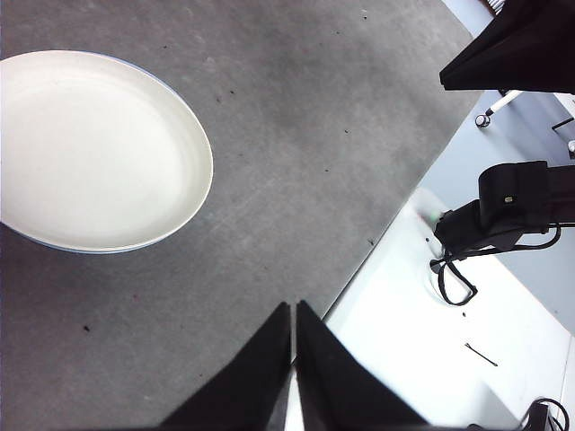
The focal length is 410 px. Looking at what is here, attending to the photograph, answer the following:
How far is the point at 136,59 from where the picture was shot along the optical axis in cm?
43.8

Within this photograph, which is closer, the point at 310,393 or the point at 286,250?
the point at 310,393

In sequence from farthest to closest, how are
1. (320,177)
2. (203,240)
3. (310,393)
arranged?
(320,177), (203,240), (310,393)

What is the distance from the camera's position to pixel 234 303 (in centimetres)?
38.9

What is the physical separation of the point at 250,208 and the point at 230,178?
0.130 feet

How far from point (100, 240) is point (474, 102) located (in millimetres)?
704

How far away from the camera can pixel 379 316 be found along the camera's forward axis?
0.465m

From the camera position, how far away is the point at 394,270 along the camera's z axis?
50.4cm

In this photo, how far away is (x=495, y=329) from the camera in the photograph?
0.551 meters

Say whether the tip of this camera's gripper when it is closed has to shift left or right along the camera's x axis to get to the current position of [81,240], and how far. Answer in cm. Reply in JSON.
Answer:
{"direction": "left", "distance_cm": 16.0}

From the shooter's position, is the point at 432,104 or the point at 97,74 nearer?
the point at 97,74

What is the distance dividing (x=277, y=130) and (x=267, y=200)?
0.100m

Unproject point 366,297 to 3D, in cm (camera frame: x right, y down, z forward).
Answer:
(8.2, 9.3, 46.6)

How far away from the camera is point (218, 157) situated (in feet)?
1.453

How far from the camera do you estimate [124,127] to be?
1.181 ft

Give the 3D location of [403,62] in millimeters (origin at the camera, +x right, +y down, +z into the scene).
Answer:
(188, -264, 704)

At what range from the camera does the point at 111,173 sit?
0.345m

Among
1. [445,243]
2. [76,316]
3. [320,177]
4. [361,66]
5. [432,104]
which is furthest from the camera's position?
[432,104]

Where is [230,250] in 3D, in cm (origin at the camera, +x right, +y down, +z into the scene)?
(-6.4, 3.5, 40.7)

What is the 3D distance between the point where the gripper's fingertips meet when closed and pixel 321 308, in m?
0.318

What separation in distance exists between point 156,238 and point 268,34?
0.371 metres

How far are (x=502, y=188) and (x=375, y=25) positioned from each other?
40.4 cm

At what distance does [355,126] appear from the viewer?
577mm

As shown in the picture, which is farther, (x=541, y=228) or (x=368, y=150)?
(x=368, y=150)

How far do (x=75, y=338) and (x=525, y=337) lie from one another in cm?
56.1

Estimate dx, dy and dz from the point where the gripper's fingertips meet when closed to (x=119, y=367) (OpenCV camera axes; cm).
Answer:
(-13.8, 8.9, 19.8)

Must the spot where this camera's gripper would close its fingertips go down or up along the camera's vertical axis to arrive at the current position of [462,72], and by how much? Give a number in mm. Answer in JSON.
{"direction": "up", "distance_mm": 143}
